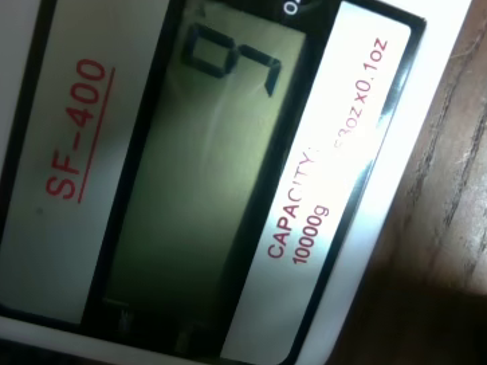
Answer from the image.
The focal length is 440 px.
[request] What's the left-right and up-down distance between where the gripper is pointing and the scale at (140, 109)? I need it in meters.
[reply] left 0.022, up 0.052
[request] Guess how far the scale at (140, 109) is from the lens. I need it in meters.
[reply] 0.070
